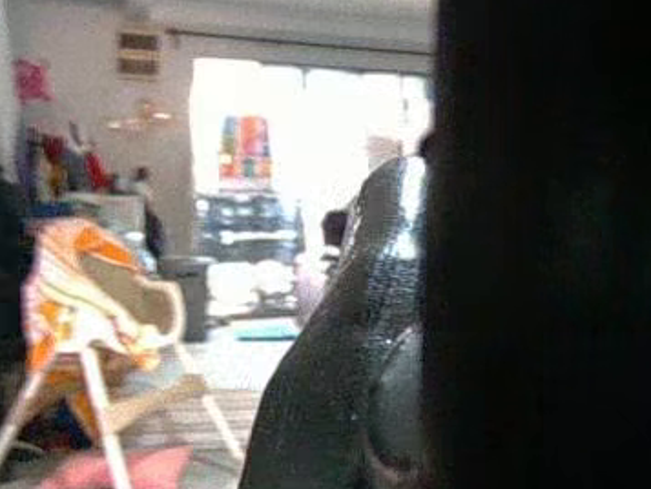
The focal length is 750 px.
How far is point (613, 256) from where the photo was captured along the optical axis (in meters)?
0.06

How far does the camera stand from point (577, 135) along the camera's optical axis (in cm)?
5.3

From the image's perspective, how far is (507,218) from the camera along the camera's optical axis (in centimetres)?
5.6

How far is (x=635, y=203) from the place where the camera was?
0.05 metres

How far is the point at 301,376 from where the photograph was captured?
0.214 ft

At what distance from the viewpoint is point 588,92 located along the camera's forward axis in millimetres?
52

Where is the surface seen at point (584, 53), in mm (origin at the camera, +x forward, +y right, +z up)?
(51, 19, 14)

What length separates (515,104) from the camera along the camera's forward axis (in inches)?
2.11

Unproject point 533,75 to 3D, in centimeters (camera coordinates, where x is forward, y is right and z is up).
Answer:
(5.3, 1.5, 1.2)

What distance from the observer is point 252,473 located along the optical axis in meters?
0.06

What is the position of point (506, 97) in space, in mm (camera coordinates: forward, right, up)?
(54, 13, 11)

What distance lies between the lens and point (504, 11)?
0.169 ft
